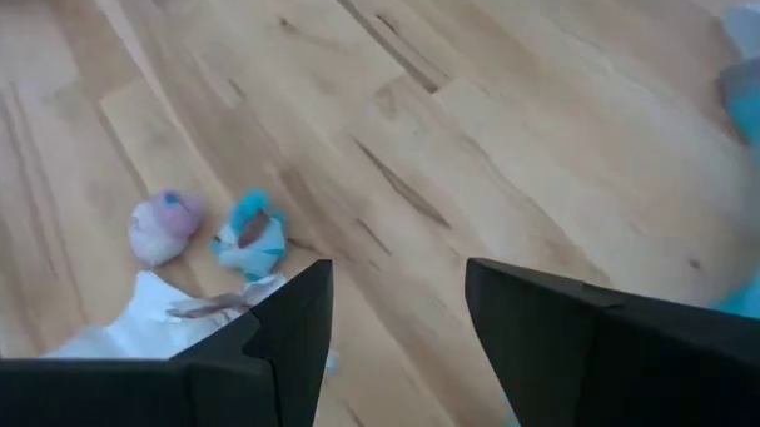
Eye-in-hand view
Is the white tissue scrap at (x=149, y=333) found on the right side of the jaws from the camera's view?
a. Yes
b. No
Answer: b
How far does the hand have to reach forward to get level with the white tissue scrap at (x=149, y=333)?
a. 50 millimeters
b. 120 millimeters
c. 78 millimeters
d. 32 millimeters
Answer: b
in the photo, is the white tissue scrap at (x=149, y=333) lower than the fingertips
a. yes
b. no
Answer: a
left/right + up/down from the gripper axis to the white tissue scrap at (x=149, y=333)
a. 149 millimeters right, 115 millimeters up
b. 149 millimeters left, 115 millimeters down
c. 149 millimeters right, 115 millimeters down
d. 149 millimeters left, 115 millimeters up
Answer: b
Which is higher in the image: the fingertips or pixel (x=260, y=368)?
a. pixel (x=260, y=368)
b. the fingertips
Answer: b
